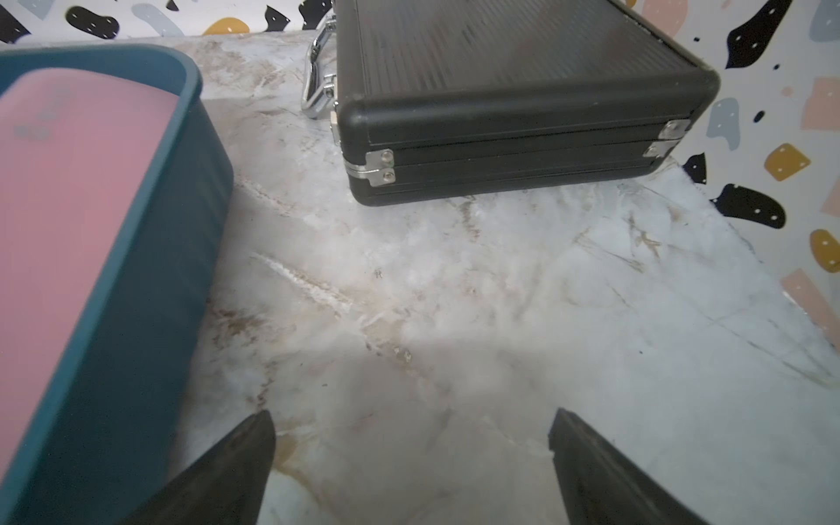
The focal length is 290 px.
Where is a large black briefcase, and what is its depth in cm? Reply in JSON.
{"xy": [482, 95], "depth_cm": 14.5}
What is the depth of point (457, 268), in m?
0.169
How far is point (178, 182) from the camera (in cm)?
12.6
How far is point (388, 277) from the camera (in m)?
0.166
